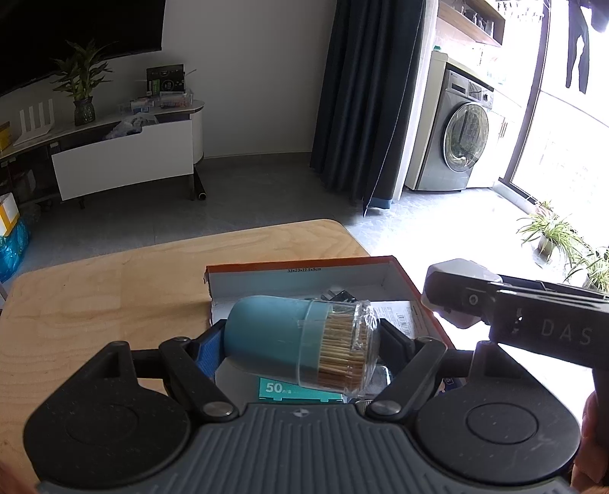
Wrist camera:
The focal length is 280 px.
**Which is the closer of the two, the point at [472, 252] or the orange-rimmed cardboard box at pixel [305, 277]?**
The orange-rimmed cardboard box at pixel [305, 277] is nearer the lens.

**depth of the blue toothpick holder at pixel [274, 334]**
The blue toothpick holder at pixel [274, 334] sits about 11.4 centimetres away.

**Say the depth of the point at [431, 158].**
Estimated at 144.6 centimetres.

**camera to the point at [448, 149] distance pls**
I'd say 142.5 centimetres.

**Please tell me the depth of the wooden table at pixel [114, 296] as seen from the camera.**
About 28.6 centimetres.

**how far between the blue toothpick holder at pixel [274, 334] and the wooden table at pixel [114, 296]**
My estimate is 27.6 centimetres.

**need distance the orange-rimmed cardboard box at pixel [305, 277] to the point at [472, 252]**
I'd say 117.2 centimetres.

